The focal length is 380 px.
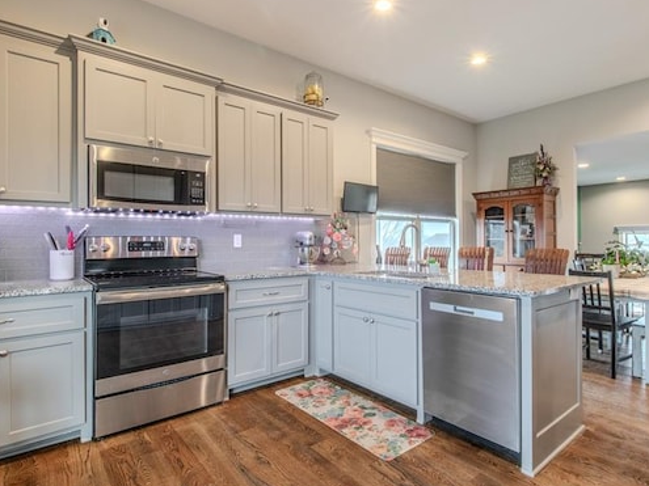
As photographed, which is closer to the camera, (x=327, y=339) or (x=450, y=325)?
(x=450, y=325)

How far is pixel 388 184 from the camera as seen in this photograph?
4.67 metres

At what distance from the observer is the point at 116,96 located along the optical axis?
260 centimetres

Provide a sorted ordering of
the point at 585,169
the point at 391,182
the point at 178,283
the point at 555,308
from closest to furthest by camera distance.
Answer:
1. the point at 555,308
2. the point at 178,283
3. the point at 391,182
4. the point at 585,169

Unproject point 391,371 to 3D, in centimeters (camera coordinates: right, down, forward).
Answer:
(46, 87, 259)

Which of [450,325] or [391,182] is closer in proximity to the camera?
[450,325]

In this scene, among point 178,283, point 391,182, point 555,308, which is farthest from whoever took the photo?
point 391,182

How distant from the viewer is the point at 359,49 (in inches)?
142

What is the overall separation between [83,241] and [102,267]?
220 mm

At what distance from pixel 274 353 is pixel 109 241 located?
1.45 metres

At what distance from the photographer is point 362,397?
9.36ft

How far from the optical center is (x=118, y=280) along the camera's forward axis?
100 inches

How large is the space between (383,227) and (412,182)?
75 cm

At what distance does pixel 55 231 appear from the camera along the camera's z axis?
2.71 m

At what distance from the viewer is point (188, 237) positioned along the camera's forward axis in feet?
10.5

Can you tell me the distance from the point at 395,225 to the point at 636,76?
10.2ft

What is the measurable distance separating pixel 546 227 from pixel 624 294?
1691mm

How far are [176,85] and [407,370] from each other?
101 inches

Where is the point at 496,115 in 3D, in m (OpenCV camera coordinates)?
(2.51, -1.85, 5.39)

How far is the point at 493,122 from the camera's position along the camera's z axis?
5.56 metres

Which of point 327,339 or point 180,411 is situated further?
point 327,339

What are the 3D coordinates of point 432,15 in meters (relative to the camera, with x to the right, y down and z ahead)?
(0.87, -1.83, 3.00)

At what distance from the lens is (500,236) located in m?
5.11
